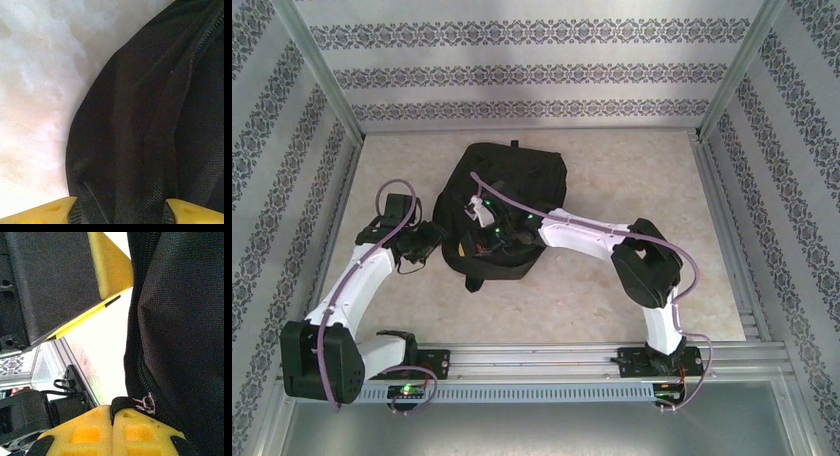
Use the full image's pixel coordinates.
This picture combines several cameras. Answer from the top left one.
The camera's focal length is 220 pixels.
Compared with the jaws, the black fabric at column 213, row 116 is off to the right.
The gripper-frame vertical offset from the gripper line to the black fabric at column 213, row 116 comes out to 0.5in up.
